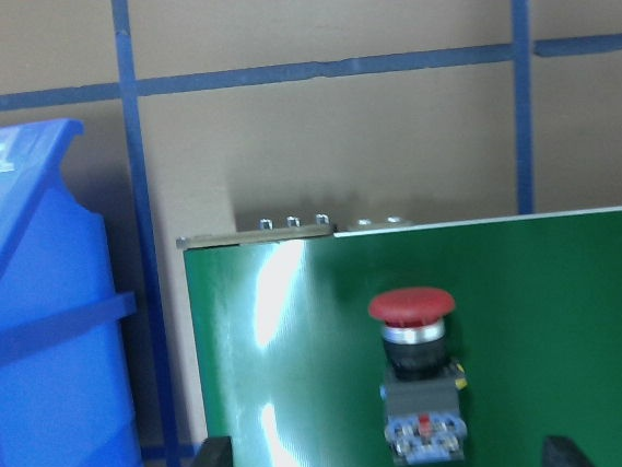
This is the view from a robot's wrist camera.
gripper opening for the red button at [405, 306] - 0.019 meters
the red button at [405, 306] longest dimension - 0.042 meters
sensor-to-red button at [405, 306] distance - 0.244 meters
